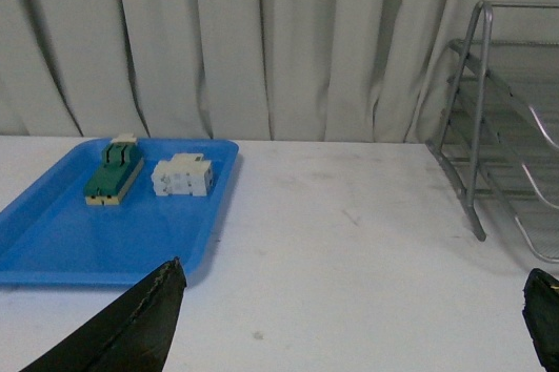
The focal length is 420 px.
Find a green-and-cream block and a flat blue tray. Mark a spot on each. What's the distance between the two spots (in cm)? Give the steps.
Green-and-cream block: pixel (114, 176), depth ≈ 58.5 cm
Flat blue tray: pixel (37, 244), depth ≈ 50.7 cm
Difference in the image plane ≈ 10.2 cm
Depth difference = 58.5 - 50.7 = 7.8 cm
Distance = √(difference in the image plane² + depth difference²) = √(10.2² + 7.8²) = 12.8 cm
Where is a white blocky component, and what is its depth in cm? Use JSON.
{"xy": [181, 176], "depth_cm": 58.3}
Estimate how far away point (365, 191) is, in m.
0.621
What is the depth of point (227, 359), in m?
0.375
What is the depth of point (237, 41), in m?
0.640
